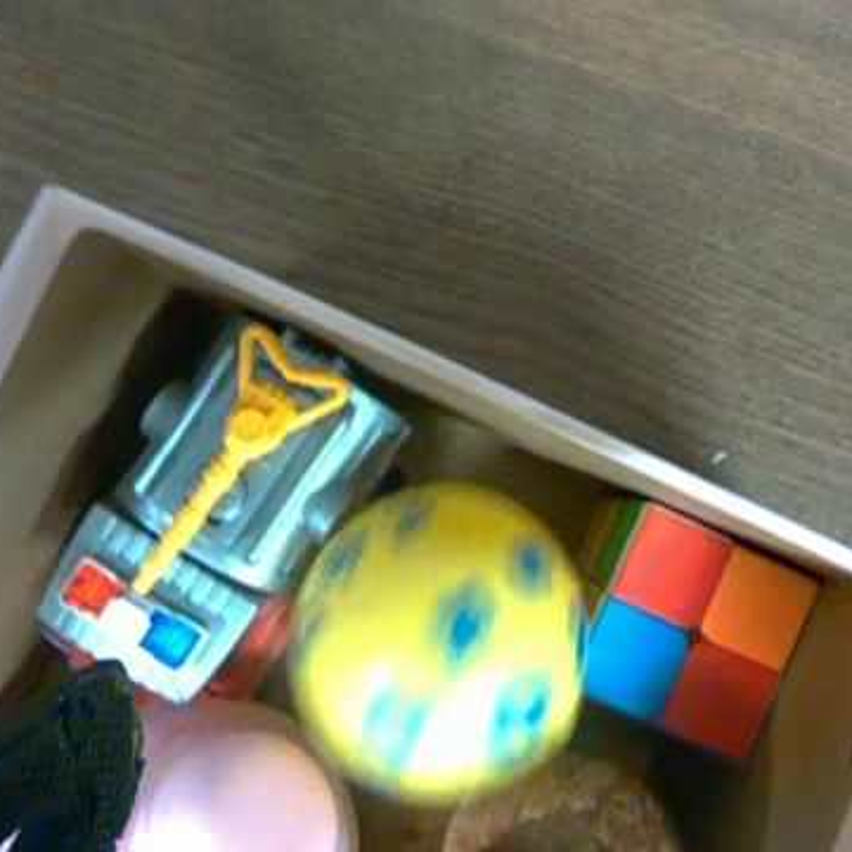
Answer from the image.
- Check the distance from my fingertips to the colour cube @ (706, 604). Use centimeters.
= 10.8
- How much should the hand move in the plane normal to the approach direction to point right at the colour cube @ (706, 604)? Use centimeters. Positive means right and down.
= [4.9, 4.9]
